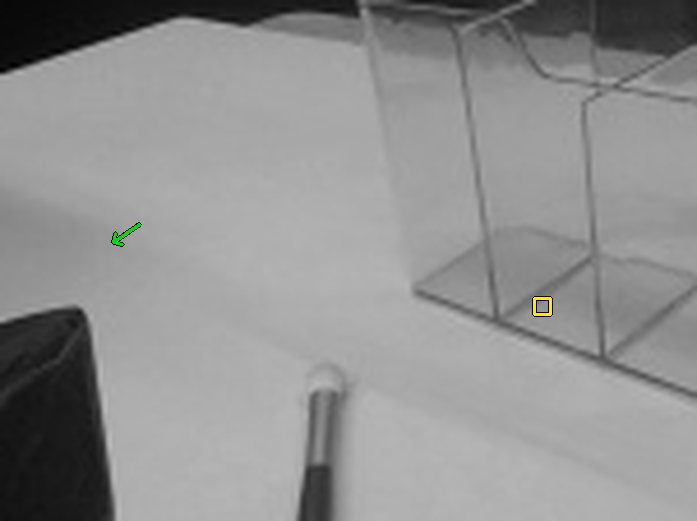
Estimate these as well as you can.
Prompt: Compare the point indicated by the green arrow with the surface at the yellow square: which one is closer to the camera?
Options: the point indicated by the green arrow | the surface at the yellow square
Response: the surface at the yellow square

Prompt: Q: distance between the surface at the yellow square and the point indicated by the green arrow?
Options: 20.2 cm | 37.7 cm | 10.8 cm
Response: 20.2 cm

